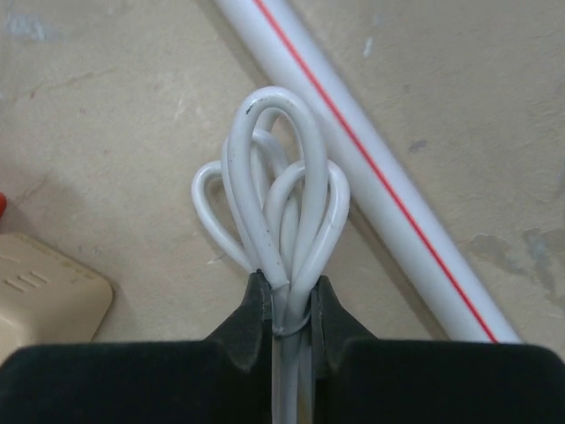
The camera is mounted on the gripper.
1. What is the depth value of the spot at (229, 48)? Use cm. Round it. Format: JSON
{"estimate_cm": 18}
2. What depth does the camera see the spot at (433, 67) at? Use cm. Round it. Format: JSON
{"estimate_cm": 18}
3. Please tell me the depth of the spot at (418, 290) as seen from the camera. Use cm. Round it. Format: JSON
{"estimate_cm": 17}
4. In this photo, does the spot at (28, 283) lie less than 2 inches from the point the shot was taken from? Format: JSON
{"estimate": false}
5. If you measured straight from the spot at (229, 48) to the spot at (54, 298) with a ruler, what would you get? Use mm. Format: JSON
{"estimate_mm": 130}
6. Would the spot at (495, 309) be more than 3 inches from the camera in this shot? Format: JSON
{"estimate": true}
